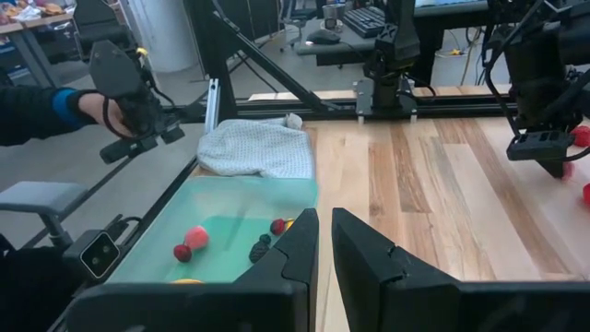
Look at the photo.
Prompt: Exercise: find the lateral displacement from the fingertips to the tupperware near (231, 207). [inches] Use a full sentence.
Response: The TCP must translate sideways to align with the tupperware near (231, 207), by 4 in to the left.

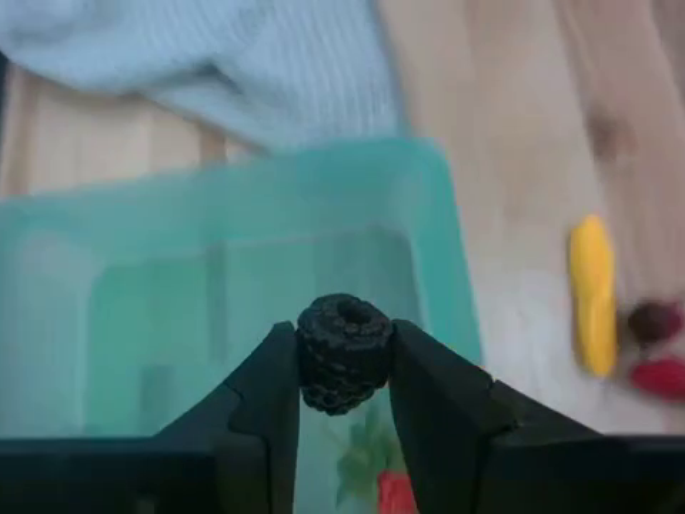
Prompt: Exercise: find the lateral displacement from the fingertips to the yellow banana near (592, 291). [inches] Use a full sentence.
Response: The TCP must translate sideways to align with the yellow banana near (592, 291), by 4 in to the right.

